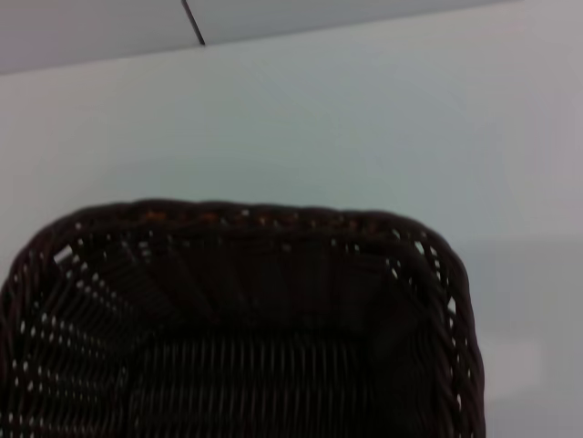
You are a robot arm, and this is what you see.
1. Depth to the table located at (364, 119), please. Report lengths in cm. If something is missing from the image, reply 'none'.
36.0 cm
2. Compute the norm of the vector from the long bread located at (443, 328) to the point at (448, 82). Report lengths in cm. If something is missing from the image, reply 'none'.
none
